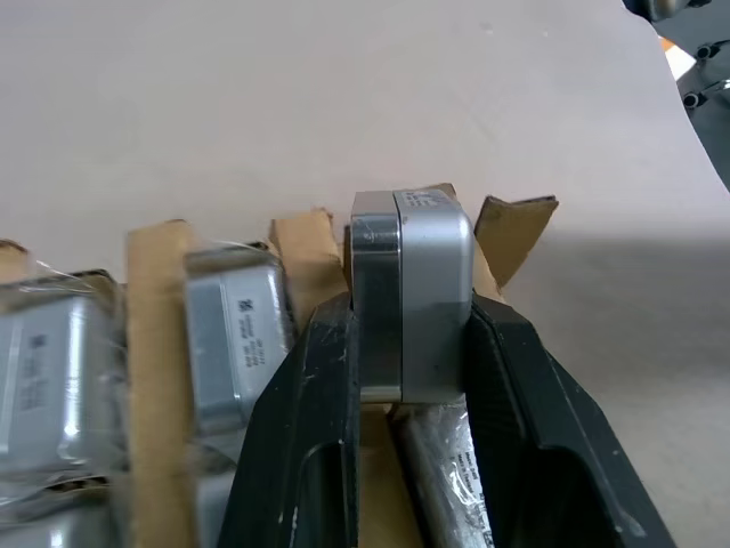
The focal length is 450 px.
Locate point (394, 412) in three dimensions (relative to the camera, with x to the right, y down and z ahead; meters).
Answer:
(0.007, 0.031, 0.104)

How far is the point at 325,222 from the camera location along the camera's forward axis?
5.80 inches

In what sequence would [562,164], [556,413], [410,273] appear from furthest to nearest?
[562,164] → [410,273] → [556,413]

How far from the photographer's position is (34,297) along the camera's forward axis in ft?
0.39

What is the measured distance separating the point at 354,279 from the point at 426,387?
0.03 meters

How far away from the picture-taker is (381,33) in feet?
0.92

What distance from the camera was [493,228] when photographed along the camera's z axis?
0.14m

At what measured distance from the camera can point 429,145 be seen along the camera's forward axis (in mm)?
229

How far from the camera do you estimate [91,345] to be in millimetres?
111

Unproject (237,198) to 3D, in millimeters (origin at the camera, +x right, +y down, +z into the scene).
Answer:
(-56, -36, 200)

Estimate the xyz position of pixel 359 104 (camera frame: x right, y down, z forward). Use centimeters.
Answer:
(-0.2, -9.4, 24.1)

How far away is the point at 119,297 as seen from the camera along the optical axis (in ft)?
0.41

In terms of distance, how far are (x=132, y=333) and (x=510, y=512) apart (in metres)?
0.10

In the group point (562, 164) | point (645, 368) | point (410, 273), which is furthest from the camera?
point (562, 164)

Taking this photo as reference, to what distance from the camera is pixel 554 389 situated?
66mm

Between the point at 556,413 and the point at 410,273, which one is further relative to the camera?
the point at 410,273

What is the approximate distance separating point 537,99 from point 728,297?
5.56 inches

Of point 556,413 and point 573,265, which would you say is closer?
point 556,413

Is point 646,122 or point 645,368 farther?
point 646,122

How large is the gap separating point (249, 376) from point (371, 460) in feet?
0.11

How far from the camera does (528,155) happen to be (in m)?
0.23

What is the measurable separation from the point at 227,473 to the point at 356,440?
45mm

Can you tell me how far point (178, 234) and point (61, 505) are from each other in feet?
0.25
